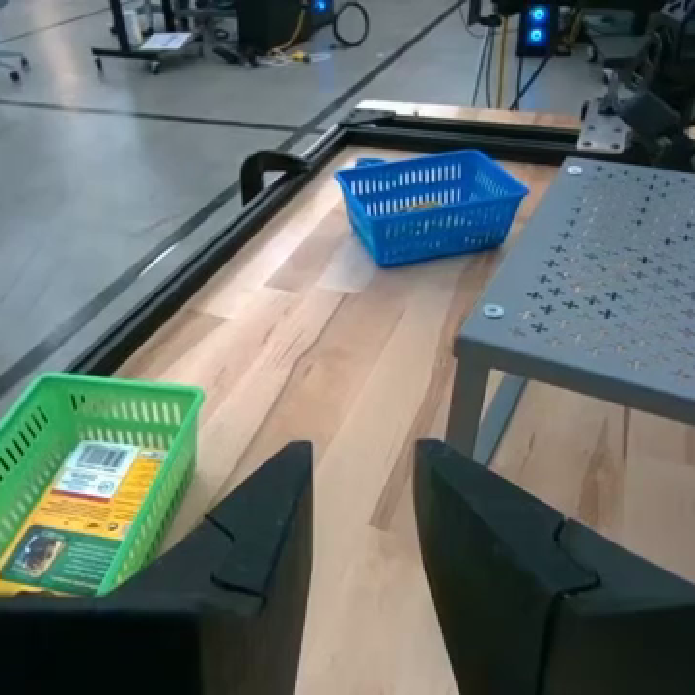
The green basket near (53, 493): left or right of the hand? Left
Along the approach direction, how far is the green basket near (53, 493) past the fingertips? Around 21.7 centimeters
